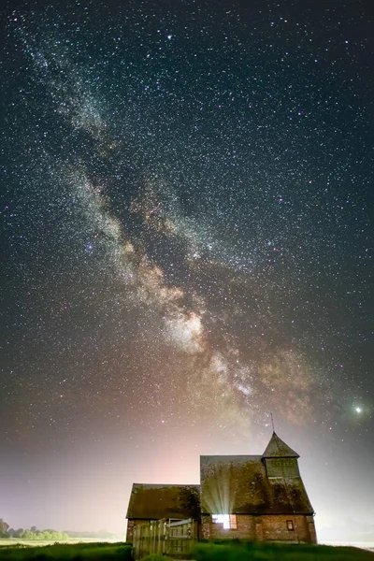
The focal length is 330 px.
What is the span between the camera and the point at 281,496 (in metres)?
33.4

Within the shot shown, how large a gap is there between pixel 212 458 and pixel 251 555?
3154 centimetres

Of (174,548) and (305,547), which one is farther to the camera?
(174,548)

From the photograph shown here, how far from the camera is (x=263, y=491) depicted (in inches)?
1350

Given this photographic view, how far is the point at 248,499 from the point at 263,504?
1.50m

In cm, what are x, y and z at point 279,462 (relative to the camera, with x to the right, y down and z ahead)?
(1022, 2018, 3703)

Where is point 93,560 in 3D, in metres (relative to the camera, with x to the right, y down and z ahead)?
(-4.89, 14.71, 17.53)

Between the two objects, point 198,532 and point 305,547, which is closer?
point 305,547

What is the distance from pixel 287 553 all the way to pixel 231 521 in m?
27.5

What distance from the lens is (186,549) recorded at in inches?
654

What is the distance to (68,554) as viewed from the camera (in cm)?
1719

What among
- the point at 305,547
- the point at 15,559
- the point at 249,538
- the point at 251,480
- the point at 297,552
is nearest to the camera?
the point at 297,552

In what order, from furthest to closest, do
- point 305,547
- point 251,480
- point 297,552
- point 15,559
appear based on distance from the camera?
point 251,480 > point 15,559 > point 305,547 > point 297,552

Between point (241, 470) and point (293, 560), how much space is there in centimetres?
3298

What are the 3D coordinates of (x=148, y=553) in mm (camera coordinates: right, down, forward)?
(-1924, 13515, 16547)

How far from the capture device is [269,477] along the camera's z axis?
119 feet

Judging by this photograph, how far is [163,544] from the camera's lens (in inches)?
630

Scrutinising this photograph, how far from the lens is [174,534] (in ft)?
55.1

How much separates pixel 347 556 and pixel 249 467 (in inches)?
1331

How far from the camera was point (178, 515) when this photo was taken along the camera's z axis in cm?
3362

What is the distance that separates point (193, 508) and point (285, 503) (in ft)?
31.2

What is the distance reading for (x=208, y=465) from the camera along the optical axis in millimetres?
38500

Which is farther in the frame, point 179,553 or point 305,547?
point 179,553
